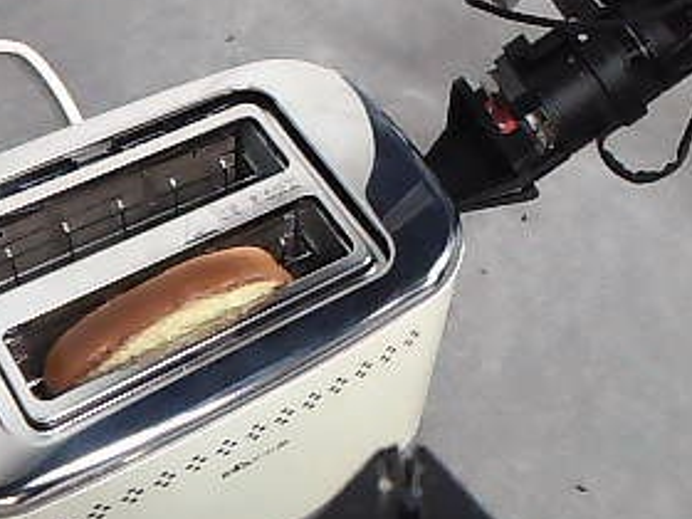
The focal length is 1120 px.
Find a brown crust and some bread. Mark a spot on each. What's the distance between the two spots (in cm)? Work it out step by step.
Brown crust: at (100, 332), depth ≈ 42.1 cm
Bread: at (198, 295), depth ≈ 43.2 cm
Offset across the image ≈ 3.7 cm
Depth offset = 43.2 - 42.1 = 1.1 cm
Straight-line distance = √(offset across the image² + depth offset²) = √(3.7² + 1.1²) = 3.9 cm
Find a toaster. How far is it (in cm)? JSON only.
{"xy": [82, 502], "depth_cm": 40.7}
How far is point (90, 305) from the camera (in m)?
0.44
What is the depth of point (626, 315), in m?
0.68
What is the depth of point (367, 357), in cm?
46.3
